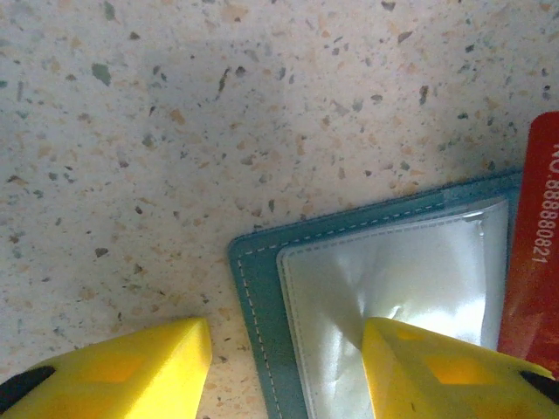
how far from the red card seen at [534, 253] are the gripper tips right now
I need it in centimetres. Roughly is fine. 7 cm
